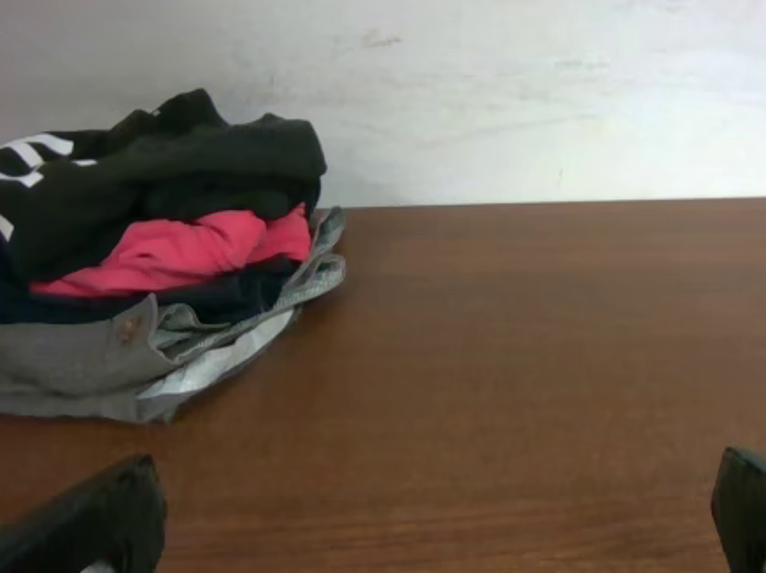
(1) Is the black fabric at (179, 165) to the gripper's left or to its right?
Solution: left
(2) Give me the range from the camera to the black fabric at (179, 165).
Solution: 0.372 metres
